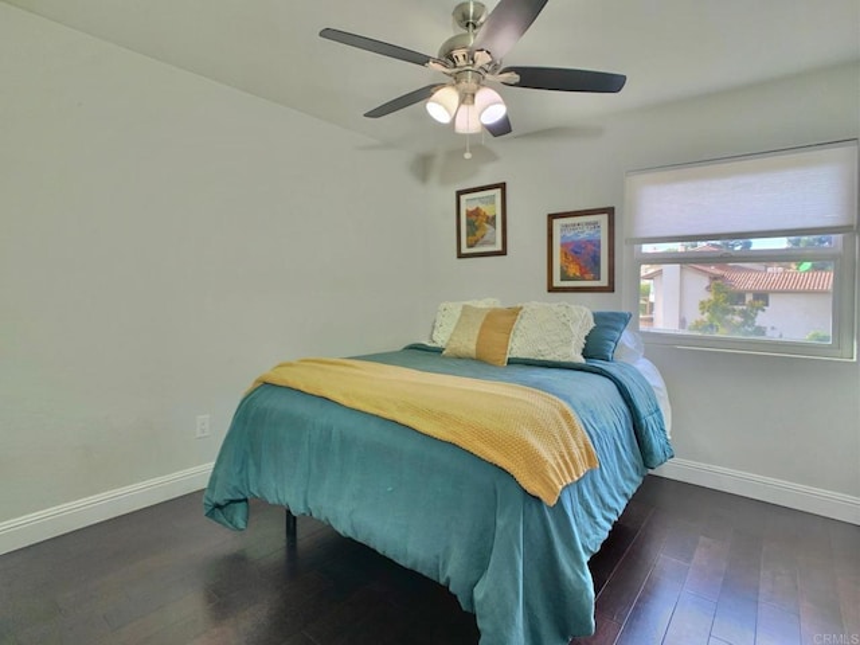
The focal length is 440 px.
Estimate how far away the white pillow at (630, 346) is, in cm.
265.0
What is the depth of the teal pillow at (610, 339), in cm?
258.7
